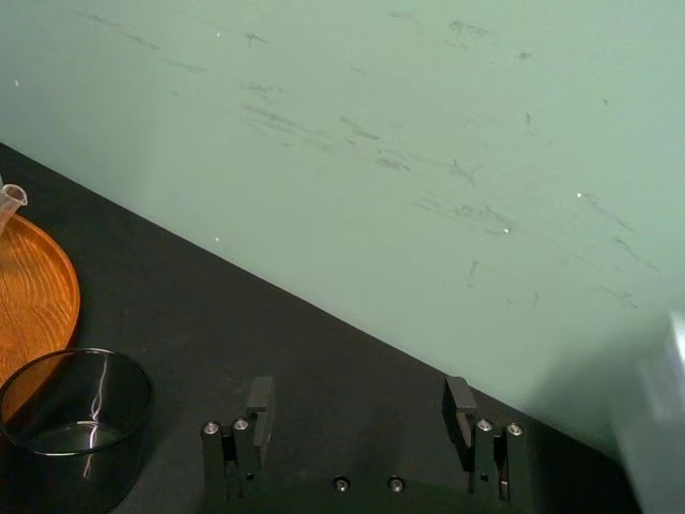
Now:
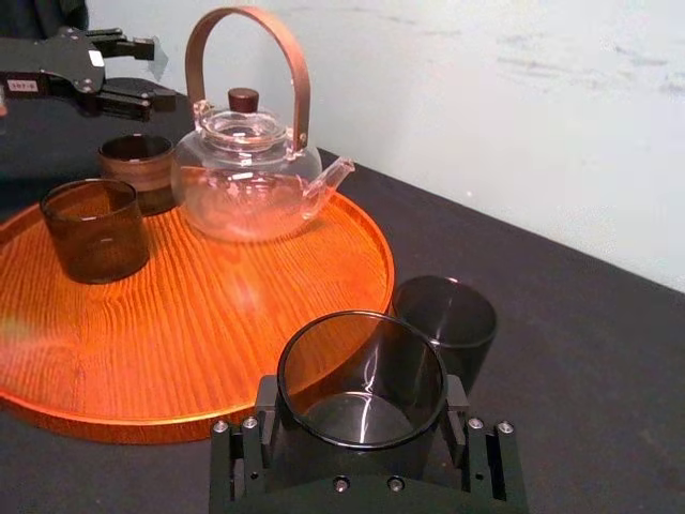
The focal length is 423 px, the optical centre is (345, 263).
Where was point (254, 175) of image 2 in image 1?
out of view
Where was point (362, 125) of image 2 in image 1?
[102, 149]
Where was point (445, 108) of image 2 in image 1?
[191, 146]
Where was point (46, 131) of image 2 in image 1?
out of view
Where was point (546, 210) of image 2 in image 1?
[288, 263]
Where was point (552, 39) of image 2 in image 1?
[289, 96]
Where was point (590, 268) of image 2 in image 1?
[321, 324]
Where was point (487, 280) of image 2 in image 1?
[204, 339]
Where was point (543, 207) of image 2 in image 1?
[285, 259]
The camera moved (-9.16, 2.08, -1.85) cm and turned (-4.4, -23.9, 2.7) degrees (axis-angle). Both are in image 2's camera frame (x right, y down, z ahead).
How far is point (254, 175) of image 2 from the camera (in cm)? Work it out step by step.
Match in image 1: out of view, so can't triangulate
Depth ≈ 35.7 cm
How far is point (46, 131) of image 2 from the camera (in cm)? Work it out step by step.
Match in image 1: out of view, so can't triangulate
Depth ≈ 56.8 cm
